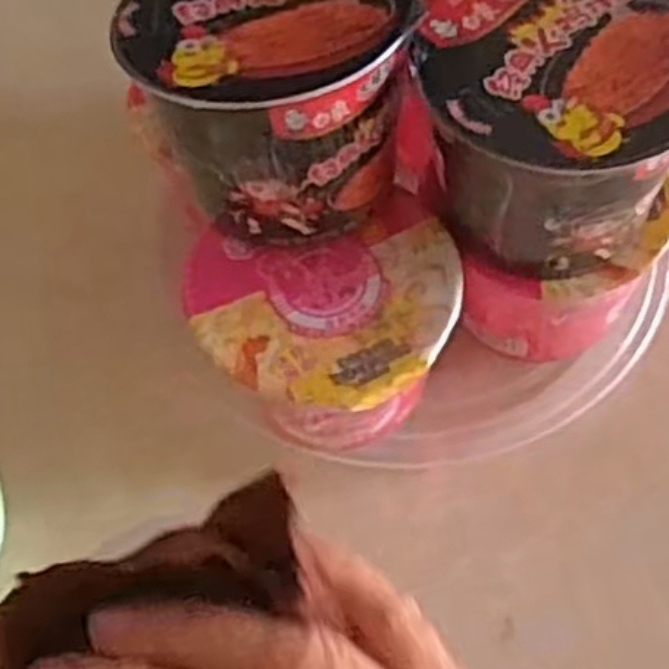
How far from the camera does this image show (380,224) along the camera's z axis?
1.225 ft

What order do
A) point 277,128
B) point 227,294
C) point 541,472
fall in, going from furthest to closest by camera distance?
point 541,472 > point 227,294 > point 277,128

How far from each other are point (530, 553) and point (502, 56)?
187 millimetres

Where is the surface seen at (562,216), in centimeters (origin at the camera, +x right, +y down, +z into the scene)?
(7.5, -3.8, 32.7)

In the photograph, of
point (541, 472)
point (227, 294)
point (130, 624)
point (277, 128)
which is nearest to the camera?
point (130, 624)

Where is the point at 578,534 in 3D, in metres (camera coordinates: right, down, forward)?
(0.095, 0.078, 0.394)

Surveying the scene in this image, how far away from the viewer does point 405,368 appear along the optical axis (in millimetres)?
347

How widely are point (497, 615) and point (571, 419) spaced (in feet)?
0.277

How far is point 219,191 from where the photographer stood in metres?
0.353

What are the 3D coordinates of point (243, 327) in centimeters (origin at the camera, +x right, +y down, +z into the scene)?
(-3.2, -0.3, 35.8)

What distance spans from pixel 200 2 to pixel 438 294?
129 millimetres

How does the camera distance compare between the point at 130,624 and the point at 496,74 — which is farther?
the point at 496,74

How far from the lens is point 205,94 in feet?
1.030

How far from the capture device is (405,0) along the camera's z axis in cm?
33.1

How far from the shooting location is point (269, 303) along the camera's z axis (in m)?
0.364

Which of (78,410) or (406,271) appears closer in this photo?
(406,271)

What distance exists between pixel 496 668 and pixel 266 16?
246mm

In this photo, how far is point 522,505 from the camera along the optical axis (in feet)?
1.311

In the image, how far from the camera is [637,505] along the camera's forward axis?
1.305ft

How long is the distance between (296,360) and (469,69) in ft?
0.373

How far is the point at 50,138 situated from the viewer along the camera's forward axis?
523mm

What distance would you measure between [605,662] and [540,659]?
2.4 centimetres

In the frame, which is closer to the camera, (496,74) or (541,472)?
(496,74)
